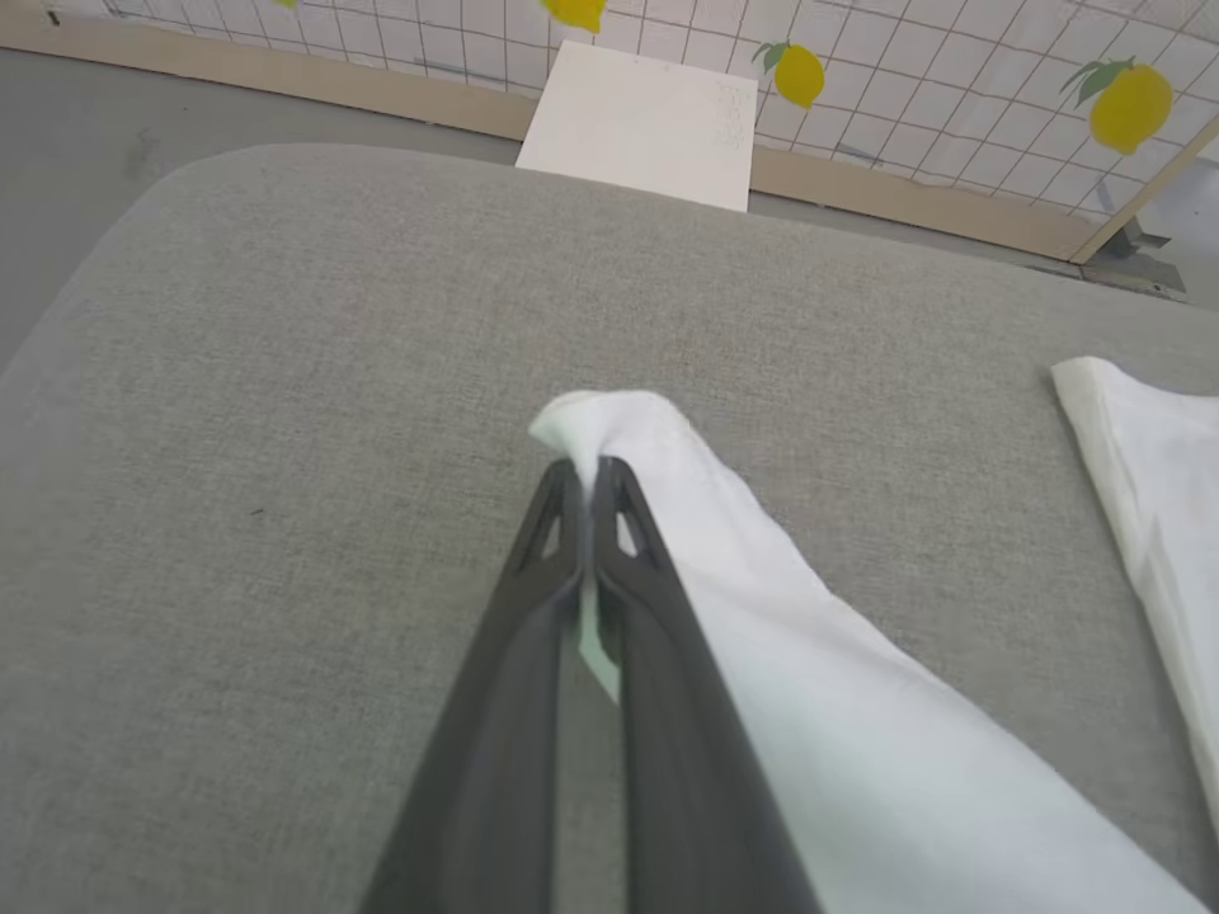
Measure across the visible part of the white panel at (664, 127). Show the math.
Physical size ~ 22.3 cm
Opposite edges: (538, 102), (753, 146)
Apparent size = sqrt((753 - 538)**2 + (146 - 102)**2) = 219 px
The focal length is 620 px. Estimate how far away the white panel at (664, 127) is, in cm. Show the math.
Distance = focal length * physical size / apparent size = 620 * 22.3 / 219 = 63.1 cm
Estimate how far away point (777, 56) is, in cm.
63.9
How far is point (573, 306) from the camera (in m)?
0.221
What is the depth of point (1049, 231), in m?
0.744
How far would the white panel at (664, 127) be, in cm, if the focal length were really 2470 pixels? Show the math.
Distance = focal length * physical size / apparent size = 2470 * 22.3 / 219 = 251.5 cm
